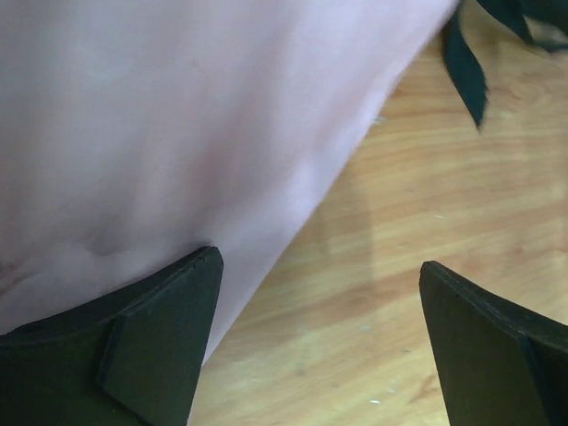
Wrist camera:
Input: Looking at this photo, is pixel <165, 139> farther from the camera than pixel <553, 403>?
(1) No
(2) Yes
Output: (2) Yes
Input: From this vantage point, how far off is pixel <539, 352>?
(1) 65 mm
(2) 46 mm
Output: (1) 65 mm
Input: What's farther from the viewpoint: pixel <412, 146> or pixel <561, 368>?
(1) pixel <412, 146>
(2) pixel <561, 368>
Output: (1) pixel <412, 146>
Input: Camera-to-pixel <101, 286> range?
(1) 141 mm
(2) 94 mm
Output: (1) 141 mm
Input: Pixel <412, 146> and pixel <553, 403>: distance?
(1) 161 mm
(2) 273 mm
Output: (1) 161 mm
Input: Tell me how far it is between pixel <101, 286> and pixel <98, 252>.
Output: 12 mm
Input: Depth reading at pixel <98, 252>?
(1) 72 mm
(2) 140 mm
(3) 37 mm
Output: (2) 140 mm
